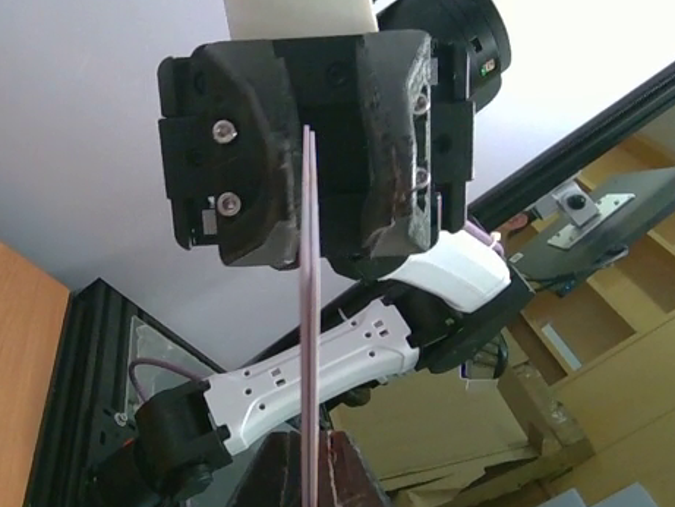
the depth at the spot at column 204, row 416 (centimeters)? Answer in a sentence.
In this image, the depth of the spot at column 204, row 416 is roughly 49.3cm.
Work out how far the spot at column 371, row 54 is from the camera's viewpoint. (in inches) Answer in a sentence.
The spot at column 371, row 54 is at a depth of 6.1in.
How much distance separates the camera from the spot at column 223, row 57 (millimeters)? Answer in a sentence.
The spot at column 223, row 57 lies at roughly 162mm from the camera.
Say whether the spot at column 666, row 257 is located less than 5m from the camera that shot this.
yes
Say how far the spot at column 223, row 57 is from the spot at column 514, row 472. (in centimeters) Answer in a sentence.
The Euclidean distance from the spot at column 223, row 57 to the spot at column 514, row 472 measures 353.6cm.
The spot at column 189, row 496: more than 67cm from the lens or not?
no
